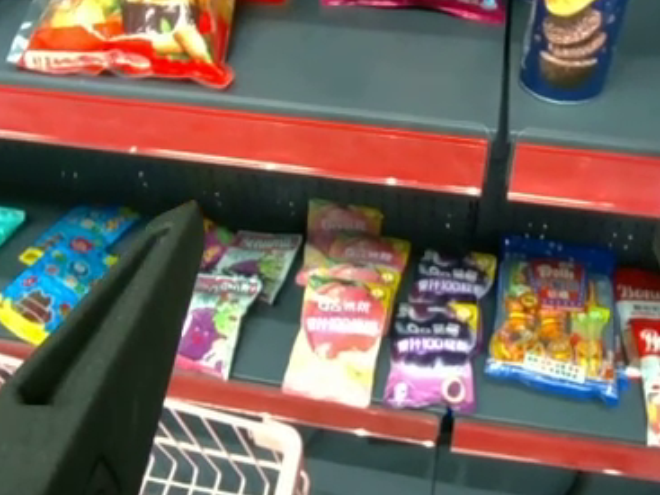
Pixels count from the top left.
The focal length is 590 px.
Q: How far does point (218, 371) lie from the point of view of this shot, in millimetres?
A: 743 mm
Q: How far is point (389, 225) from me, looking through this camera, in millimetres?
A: 889 mm
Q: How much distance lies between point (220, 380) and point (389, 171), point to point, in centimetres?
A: 42.4 cm
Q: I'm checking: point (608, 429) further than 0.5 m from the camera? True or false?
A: True
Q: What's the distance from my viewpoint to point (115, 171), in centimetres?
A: 96.6 cm
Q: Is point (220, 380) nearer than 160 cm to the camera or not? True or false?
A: True
